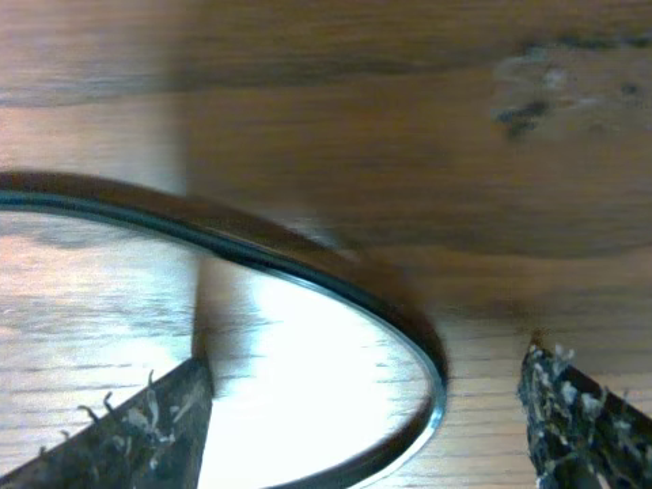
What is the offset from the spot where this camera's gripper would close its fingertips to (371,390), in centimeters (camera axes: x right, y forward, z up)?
(0.4, 0.2, 0.2)

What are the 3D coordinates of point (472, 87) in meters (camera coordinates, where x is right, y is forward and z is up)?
(0.024, 0.071, 0.026)

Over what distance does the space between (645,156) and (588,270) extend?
0.02 metres

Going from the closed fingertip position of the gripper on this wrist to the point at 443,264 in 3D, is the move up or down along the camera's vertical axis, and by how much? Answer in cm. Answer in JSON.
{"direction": "up", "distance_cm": 3.1}

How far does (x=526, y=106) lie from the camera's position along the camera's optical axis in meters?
0.07

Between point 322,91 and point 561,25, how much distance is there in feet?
0.13

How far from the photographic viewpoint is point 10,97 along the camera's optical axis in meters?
0.08

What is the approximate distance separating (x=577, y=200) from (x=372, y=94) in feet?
0.14

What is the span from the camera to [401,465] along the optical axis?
105 millimetres

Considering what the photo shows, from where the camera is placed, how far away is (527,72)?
69mm

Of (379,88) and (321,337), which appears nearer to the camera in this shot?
(379,88)

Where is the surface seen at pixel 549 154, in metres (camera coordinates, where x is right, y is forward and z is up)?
(0.039, 0.074, 0.016)

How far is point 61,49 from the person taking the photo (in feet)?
0.24

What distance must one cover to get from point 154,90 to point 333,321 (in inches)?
2.10

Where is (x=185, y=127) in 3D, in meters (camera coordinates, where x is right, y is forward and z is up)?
(-0.024, 0.077, 0.020)

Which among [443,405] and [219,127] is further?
[443,405]

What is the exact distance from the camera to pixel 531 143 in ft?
0.24

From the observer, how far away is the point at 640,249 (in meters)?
0.08

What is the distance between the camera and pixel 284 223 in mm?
83

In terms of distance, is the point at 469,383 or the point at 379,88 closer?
the point at 379,88

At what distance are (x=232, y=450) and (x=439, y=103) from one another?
9.1cm

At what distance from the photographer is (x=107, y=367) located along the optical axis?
3.92 inches

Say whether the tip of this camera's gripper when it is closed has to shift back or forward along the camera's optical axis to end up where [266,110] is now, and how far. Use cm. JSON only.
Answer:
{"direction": "back", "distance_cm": 2.0}

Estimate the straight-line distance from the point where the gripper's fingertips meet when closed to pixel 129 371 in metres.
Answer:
0.05

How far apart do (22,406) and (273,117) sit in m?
0.09
